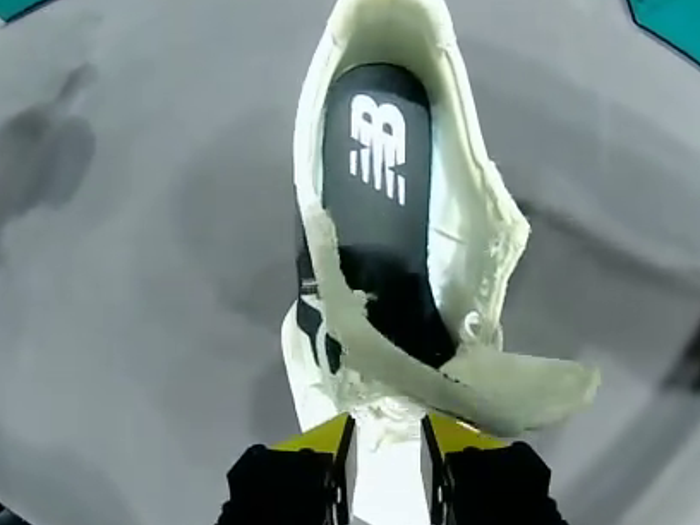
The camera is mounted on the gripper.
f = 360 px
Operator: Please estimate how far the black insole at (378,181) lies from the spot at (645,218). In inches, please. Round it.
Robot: Roughly 9 inches.
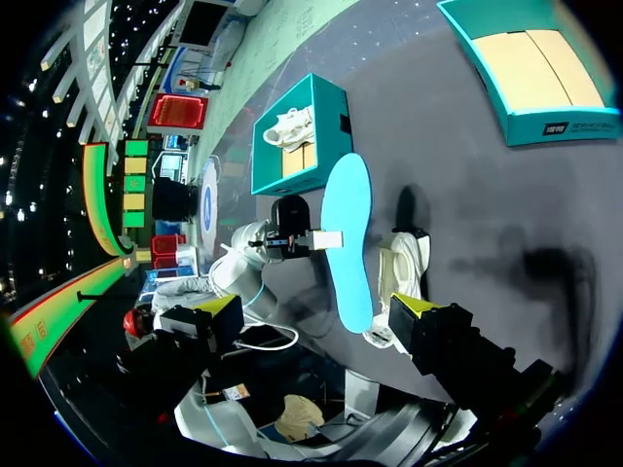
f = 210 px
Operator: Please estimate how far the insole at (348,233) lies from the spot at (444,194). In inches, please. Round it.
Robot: Roughly 10 inches.
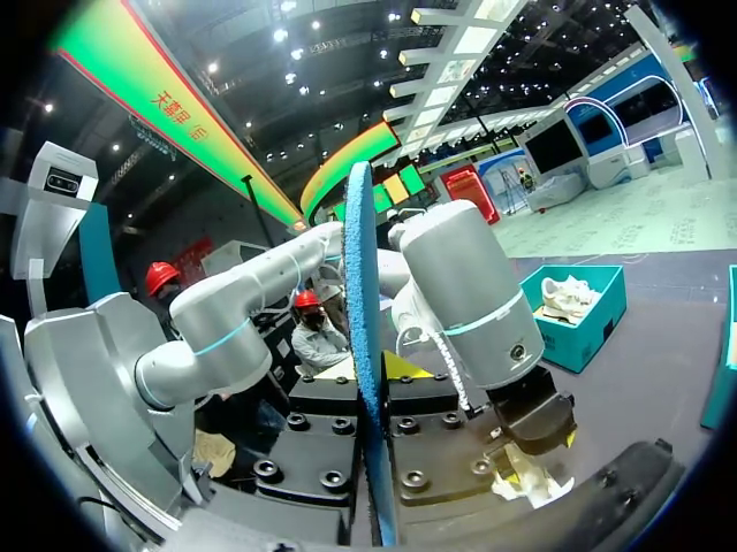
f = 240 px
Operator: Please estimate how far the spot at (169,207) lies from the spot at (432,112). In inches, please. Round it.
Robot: Roughly 373 inches.
